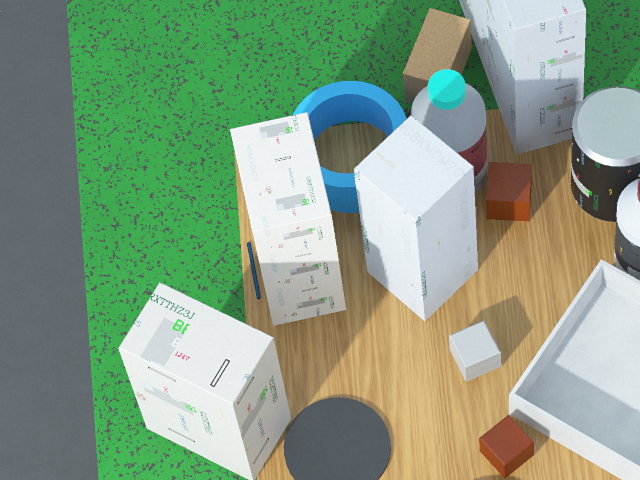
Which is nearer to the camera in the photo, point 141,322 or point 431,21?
point 141,322

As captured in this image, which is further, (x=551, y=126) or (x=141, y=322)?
(x=551, y=126)

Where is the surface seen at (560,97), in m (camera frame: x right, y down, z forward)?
(0.199, -0.118, 2.179)

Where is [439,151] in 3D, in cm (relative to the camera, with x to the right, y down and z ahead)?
(9.3, -6.9, 204.2)

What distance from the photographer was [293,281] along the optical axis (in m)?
2.128

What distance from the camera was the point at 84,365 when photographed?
3.057 metres

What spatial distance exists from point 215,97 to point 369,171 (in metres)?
0.296

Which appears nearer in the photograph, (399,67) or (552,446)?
(552,446)

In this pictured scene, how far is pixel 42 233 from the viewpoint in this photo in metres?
3.136

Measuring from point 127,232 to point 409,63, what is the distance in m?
0.280

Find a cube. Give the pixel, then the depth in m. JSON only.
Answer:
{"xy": [506, 446], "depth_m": 2.100}

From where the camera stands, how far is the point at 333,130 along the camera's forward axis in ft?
7.455

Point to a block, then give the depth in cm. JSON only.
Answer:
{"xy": [509, 191], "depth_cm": 219.4}

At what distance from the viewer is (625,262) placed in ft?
7.099

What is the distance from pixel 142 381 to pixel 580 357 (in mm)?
367

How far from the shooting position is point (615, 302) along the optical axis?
7.148 feet

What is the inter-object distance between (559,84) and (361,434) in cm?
32.9

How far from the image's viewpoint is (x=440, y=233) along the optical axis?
207.7 centimetres

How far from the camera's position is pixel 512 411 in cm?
213.6
